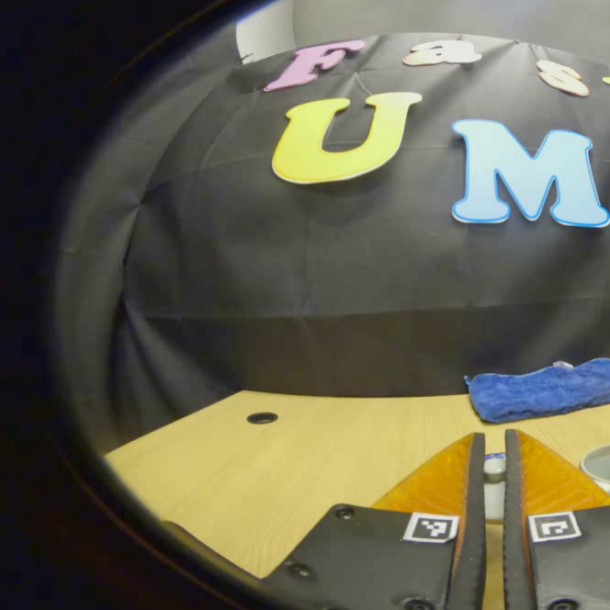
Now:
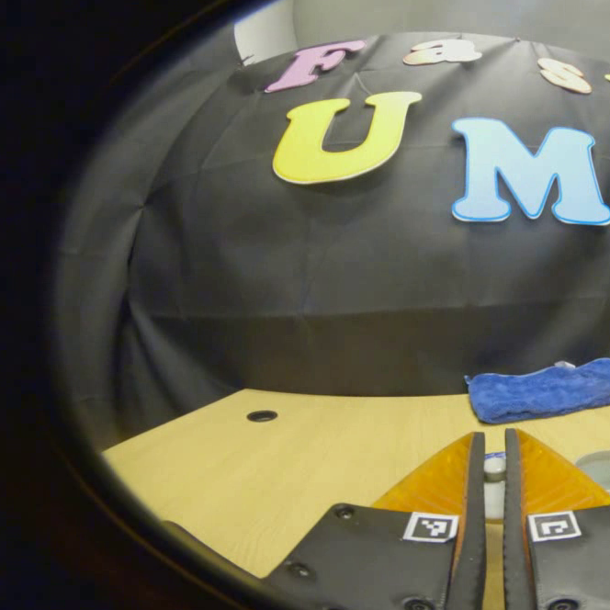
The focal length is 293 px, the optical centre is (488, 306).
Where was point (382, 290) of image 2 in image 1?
[382, 291]
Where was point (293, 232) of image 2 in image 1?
[292, 232]
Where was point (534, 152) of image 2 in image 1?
[532, 154]
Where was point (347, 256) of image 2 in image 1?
[347, 257]
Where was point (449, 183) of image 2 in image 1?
[449, 184]
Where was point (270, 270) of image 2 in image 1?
[269, 270]
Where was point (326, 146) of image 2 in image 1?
[326, 146]
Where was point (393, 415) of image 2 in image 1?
[395, 416]
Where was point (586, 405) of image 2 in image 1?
[585, 404]
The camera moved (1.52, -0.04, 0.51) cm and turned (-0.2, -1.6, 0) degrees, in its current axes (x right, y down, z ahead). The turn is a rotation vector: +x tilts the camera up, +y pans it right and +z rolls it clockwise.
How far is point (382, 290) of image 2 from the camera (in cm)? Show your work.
Match in image 1: (382, 291)
Lens distortion: small
Corrected for the turn = (382, 291) rotated by (0.2, 1.6, 0) degrees = (391, 290)
Disparity in x = 391 - 382 = 9 px, too small to triangulate
Depth ≈ 53.6 cm
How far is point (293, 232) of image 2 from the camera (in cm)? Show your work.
Match in image 1: (292, 232)
Lens distortion: too large to triangulate
Depth ≈ 48.6 cm
